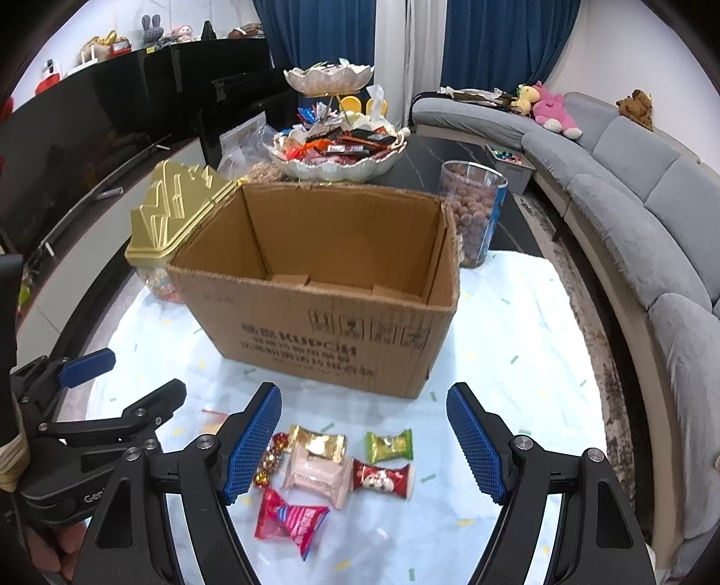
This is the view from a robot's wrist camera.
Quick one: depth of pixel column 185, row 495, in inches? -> 2
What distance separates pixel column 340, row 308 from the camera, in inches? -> 7
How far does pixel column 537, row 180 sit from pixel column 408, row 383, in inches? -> 64
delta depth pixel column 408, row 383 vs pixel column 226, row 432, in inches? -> 6
